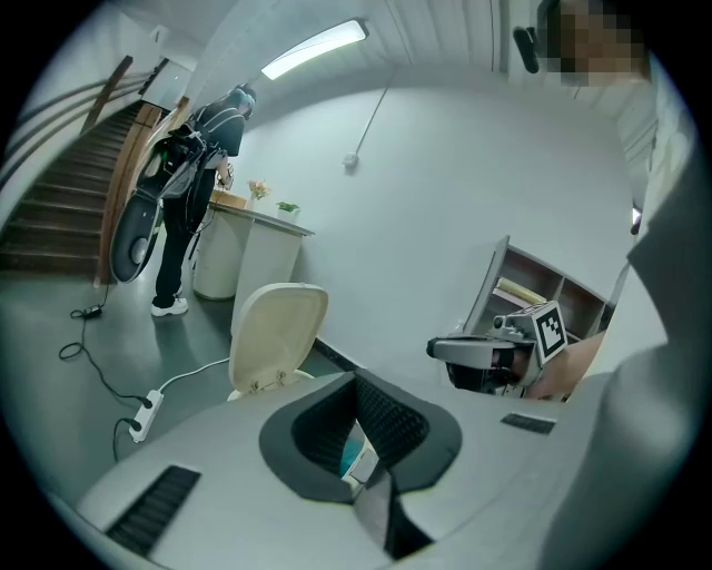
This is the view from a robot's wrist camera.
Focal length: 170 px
Estimate depth: the raised lid seen at (276, 335). Give it in inches.
=> 11.7 in.
Let me know the depth of point (206, 248). Give it in inches.
=> 41.1 in.
What's the range from the camera to point (285, 279)? Give it in inches.
=> 37.4 in.
